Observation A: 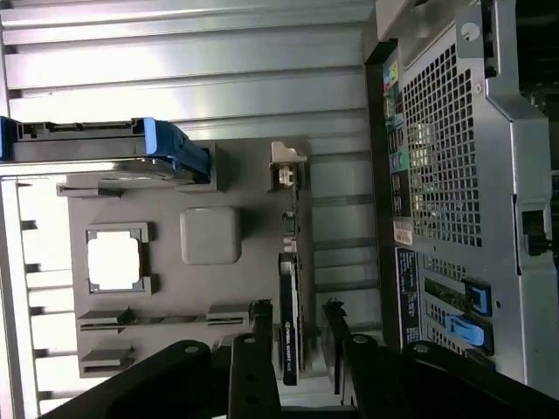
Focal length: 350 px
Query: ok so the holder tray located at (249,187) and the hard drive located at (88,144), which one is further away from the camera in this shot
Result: The holder tray
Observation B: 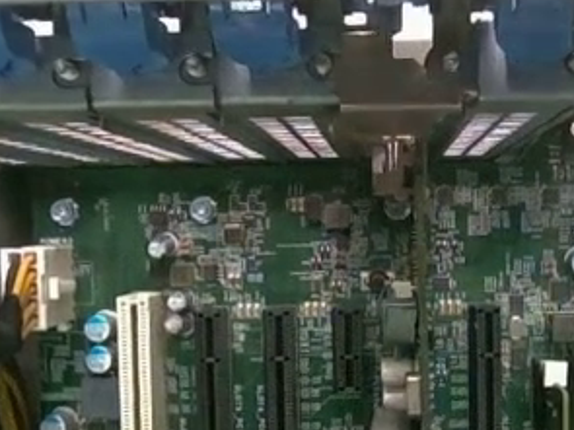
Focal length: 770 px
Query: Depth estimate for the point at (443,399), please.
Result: About 0.225m
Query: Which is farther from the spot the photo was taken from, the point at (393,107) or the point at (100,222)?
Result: The point at (100,222)
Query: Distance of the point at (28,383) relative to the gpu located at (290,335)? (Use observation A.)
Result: About 0.263m
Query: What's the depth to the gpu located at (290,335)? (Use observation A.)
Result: About 0.240m
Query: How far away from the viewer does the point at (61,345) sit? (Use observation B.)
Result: About 0.243m
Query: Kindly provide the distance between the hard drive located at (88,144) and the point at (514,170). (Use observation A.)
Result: About 0.194m
